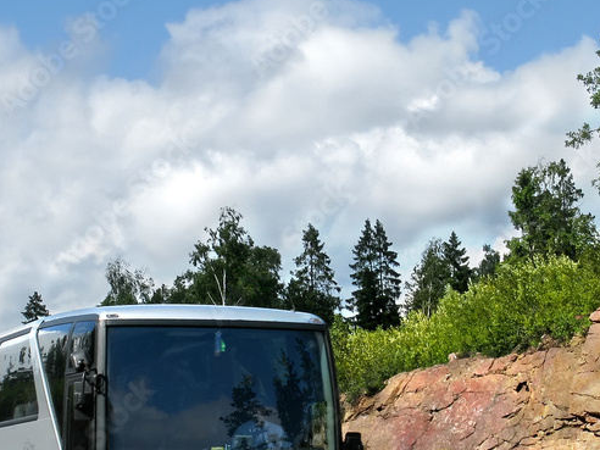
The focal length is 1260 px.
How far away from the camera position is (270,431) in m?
13.3

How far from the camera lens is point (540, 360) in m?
31.4

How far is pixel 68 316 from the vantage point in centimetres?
1422

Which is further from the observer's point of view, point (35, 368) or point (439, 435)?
point (439, 435)

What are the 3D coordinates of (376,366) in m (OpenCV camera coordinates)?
(2.28, 4.25, 37.58)

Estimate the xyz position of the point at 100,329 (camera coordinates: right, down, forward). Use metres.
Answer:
(-2.10, 1.11, 13.41)

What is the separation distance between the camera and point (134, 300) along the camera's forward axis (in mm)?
75432

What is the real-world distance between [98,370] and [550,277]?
22.3 metres

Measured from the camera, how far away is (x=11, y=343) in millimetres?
15608

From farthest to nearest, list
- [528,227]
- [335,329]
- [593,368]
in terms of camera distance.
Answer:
[528,227] → [335,329] → [593,368]

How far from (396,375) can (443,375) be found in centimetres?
259

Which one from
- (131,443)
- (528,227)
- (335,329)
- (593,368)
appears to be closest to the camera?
(131,443)

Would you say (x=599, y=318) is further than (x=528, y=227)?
No

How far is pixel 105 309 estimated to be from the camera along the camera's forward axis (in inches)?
535

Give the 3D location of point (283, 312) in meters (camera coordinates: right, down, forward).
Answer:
(-0.18, 0.98, 14.04)

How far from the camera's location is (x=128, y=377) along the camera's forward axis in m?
13.2

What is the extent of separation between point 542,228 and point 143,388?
63.7 metres

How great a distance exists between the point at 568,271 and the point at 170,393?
72.9ft

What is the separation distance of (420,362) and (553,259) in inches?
195

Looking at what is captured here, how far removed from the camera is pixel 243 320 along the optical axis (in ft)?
45.1

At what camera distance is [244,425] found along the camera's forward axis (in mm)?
13195

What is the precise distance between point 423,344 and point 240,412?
81.1ft
